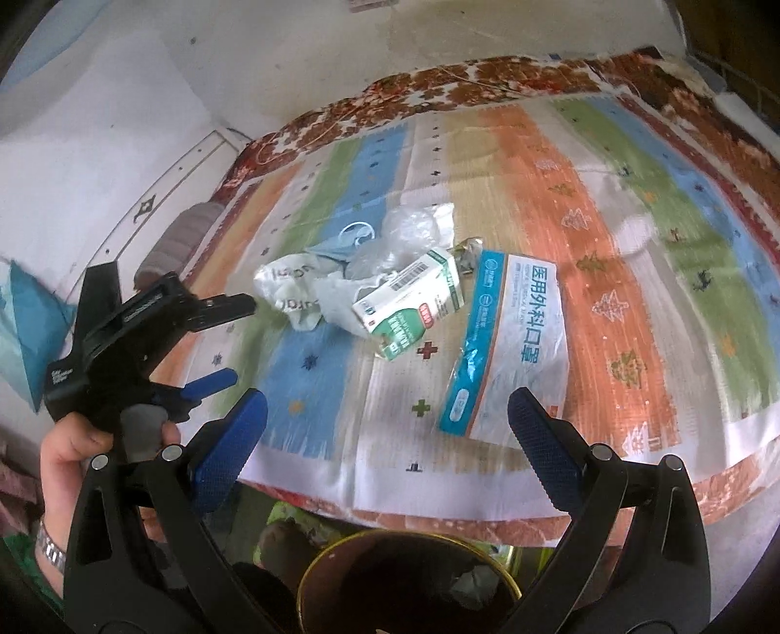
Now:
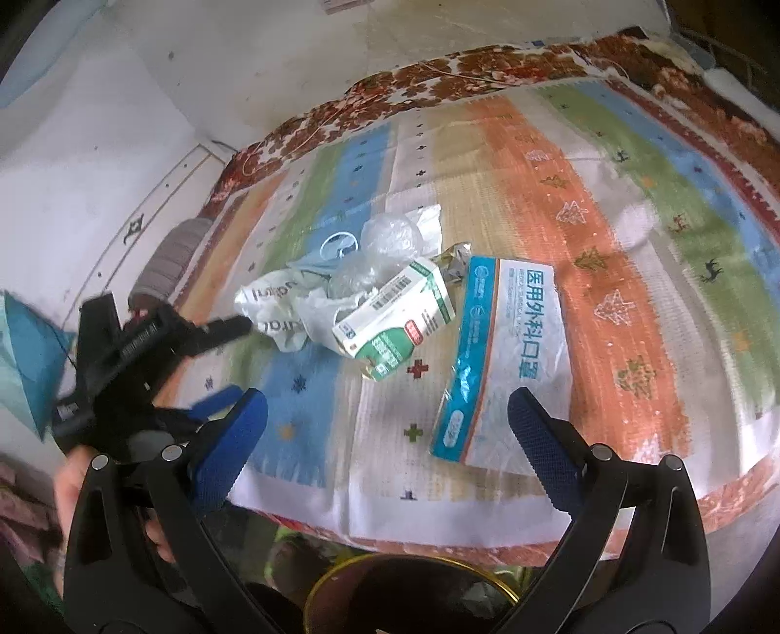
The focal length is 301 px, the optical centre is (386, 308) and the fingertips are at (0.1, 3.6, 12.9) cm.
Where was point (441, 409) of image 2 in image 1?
[448, 387]
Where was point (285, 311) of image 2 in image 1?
[302, 291]
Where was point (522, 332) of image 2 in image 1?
[526, 320]
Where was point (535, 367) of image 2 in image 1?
[536, 352]
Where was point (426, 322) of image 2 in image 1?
[438, 307]
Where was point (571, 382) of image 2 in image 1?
[568, 368]
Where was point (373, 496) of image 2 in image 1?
[379, 468]
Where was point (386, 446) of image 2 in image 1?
[394, 421]
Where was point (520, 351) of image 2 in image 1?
[523, 338]
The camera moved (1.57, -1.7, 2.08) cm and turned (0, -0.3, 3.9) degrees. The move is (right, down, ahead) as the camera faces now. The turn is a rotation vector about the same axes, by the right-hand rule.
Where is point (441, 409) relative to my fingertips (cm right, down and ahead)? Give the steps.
Match in image 1: (448, 387)
Lens distortion: too large to triangulate
Depth by eye ≈ 23.1 cm
Right of the camera ≈ 4.4 cm
Down from the camera ≈ 8.2 cm
From the fingertips = (right, down, depth) − fingertips = (4.4, 8.2, 23.1) − (0.1, 3.6, 12.9) = (4.3, 4.6, 10.2) cm
Between the fingers? no
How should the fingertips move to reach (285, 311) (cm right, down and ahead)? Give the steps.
Match in image 1: (302, 291)
Lens distortion: too large to triangulate
Depth by eye ≈ 35.2 cm
Right of the camera ≈ -12.3 cm
Down from the camera ≈ 0.4 cm
From the fingertips = (right, down, depth) − fingertips = (-12.3, 0.4, 35.2) − (0.1, 3.6, 12.9) = (-12.4, -3.2, 22.3) cm
Between the fingers? no
